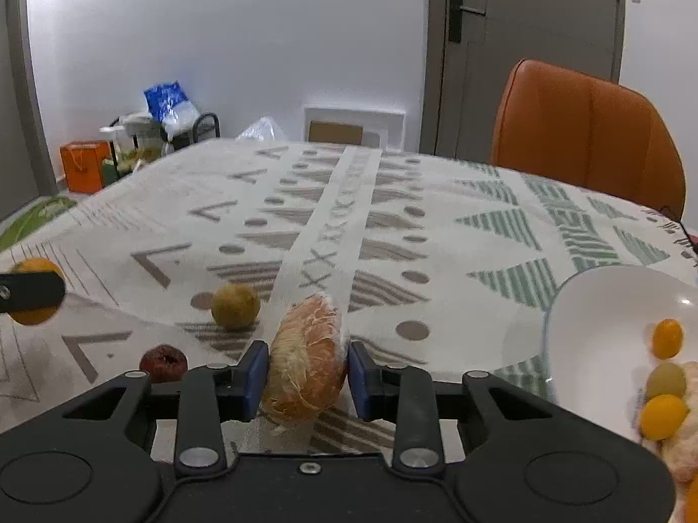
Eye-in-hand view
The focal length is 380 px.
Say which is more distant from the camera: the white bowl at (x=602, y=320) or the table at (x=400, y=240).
That would be the table.
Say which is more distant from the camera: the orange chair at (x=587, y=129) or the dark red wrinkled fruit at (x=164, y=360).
That would be the orange chair.
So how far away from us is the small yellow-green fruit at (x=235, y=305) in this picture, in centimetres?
Looks like 19.9 cm.
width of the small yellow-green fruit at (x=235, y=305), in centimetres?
It's about 2.7 cm across.
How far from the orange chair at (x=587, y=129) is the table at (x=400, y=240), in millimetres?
Just about 606 mm.
